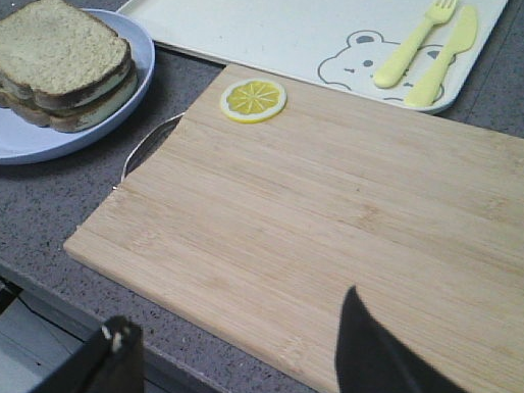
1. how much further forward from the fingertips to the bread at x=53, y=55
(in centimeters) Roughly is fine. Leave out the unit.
38
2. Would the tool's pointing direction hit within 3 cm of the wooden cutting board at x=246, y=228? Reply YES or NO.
NO
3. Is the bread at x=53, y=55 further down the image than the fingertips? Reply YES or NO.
NO
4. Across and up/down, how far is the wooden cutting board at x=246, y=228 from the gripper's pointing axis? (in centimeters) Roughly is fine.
1 to the right; 7 down
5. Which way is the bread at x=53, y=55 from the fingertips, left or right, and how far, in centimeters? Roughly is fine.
16 to the left
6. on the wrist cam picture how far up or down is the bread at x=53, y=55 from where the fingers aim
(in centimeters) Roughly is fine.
4 up
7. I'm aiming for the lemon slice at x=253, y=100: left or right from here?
right
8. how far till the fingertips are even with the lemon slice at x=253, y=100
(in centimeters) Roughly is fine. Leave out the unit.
35
